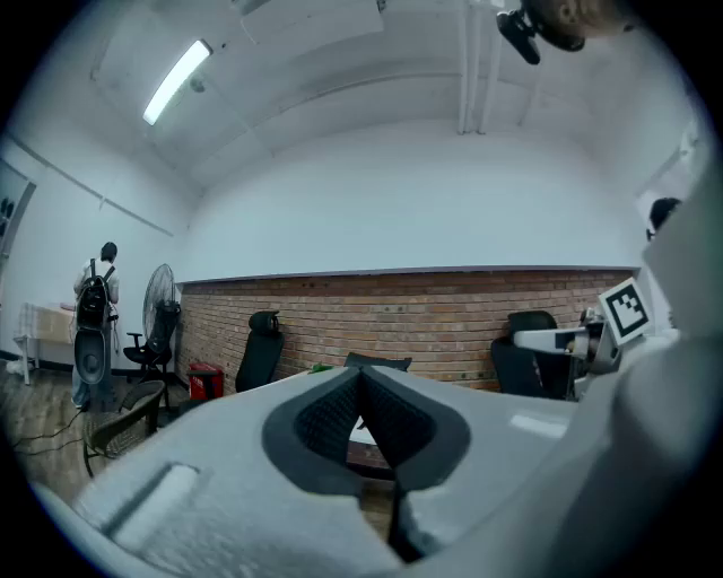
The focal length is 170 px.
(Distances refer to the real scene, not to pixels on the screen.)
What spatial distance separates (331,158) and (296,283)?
46.00 inches

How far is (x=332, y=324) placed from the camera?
113.1 centimetres

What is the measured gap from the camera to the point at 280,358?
1.165 metres

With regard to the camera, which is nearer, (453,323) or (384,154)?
(453,323)

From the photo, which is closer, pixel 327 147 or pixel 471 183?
pixel 471 183

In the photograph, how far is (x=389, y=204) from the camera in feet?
3.474

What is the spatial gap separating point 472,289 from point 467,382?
563 mm

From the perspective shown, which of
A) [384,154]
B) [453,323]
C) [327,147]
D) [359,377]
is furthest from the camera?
[327,147]

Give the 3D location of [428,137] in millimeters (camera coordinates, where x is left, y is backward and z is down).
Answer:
(-580, -1115, -1266)

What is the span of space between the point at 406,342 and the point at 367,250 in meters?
0.612

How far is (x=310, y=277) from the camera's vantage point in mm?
1268

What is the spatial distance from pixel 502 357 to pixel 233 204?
9.037 feet

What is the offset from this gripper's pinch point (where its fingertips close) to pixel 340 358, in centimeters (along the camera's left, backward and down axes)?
(13.7, -94.8, 42.2)

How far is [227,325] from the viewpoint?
1393mm

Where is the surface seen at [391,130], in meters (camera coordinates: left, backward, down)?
(-0.287, -1.239, -1.444)

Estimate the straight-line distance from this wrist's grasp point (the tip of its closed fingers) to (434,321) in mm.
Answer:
980

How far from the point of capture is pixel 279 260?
1203 millimetres

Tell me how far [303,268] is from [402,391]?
1.145 meters

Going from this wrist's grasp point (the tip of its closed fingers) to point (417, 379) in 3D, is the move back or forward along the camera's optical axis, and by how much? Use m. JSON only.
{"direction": "back", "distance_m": 0.023}

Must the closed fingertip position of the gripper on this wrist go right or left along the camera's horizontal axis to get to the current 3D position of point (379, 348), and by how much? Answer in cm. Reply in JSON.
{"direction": "right", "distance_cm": 10.7}

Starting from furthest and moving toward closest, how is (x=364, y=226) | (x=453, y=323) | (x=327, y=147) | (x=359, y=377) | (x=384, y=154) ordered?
(x=327, y=147) > (x=384, y=154) > (x=364, y=226) > (x=453, y=323) > (x=359, y=377)

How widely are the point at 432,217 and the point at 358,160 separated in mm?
810

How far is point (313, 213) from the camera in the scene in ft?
3.974

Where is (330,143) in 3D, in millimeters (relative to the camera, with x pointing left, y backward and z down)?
(299, -1399, -1422)

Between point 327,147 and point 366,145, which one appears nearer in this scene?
point 366,145

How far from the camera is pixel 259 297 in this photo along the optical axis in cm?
135.8

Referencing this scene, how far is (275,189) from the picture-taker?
143.4 cm
